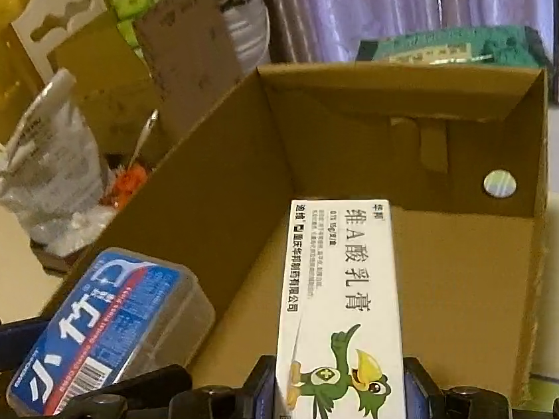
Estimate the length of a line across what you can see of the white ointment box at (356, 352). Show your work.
Actual span ≈ 3.4 cm
Endpoints: (277, 352), (403, 352)
Span in the image = 403 − 277 = 126 px
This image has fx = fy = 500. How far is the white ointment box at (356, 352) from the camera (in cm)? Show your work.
Depth = focal length × actual span / span in the image = 500 × 3.4 / 126 = 13.5 cm
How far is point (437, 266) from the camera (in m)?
0.350
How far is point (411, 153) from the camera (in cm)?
35.5
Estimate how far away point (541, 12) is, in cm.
122.7
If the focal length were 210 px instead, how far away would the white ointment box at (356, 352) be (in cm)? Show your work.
Depth = focal length × actual span / span in the image = 210 × 3.4 / 126 = 5.7 cm
